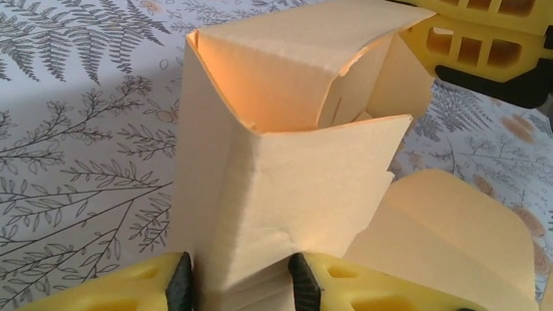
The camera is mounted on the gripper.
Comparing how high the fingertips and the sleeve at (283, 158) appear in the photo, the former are lower.
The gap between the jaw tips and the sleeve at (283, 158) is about 3.8 centimetres.
